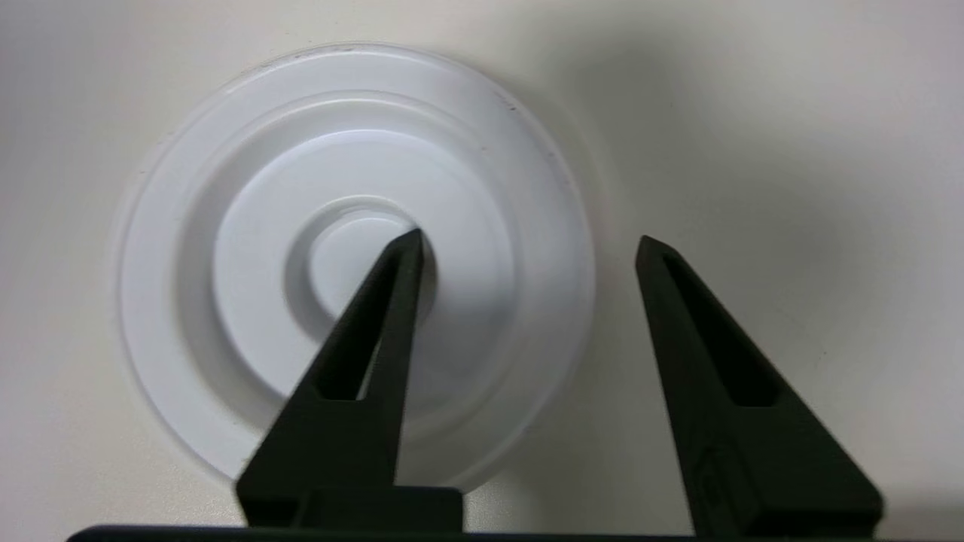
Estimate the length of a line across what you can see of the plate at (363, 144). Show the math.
True size ≈ 13.0 cm
Opposite edges: (117, 252), (593, 275)
Size in pixels = √((593 - 117)² + (275 - 252)²) = 477 px
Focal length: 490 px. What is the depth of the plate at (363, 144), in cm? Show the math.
Distance from the camera = focal length × true size / size in pixels = 490 × 13.0 / 477 = 13.4 cm
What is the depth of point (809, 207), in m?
0.151
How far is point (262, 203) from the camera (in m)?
0.142
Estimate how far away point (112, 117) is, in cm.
13.6
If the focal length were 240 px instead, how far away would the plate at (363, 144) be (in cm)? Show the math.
Distance from the camera = focal length × true size / size in pixels = 240 × 13.0 / 477 = 6.5 cm
